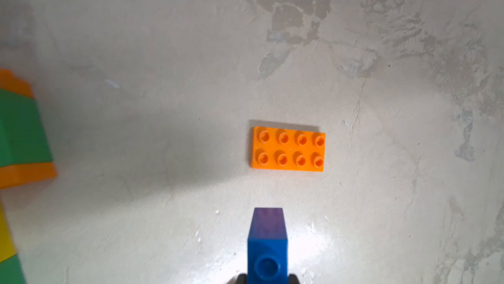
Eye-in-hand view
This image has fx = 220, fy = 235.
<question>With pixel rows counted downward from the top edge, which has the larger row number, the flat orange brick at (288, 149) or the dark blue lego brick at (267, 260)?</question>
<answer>the dark blue lego brick</answer>
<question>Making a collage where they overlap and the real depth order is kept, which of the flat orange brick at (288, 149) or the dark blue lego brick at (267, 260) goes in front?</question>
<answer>the dark blue lego brick</answer>
